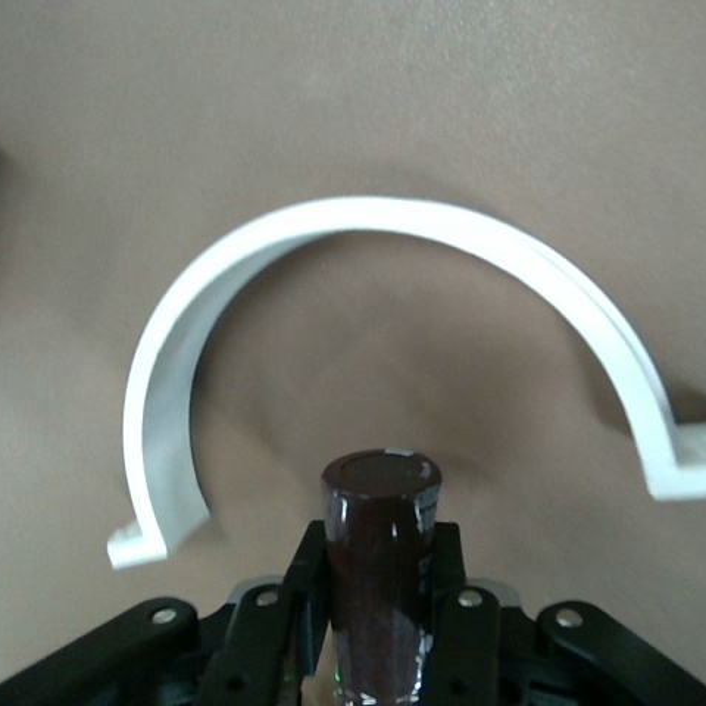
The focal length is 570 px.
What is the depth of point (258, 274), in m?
0.17
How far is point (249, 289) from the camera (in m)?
0.18
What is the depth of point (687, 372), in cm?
14.9
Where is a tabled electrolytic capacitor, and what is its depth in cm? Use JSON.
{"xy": [381, 493], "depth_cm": 12.7}
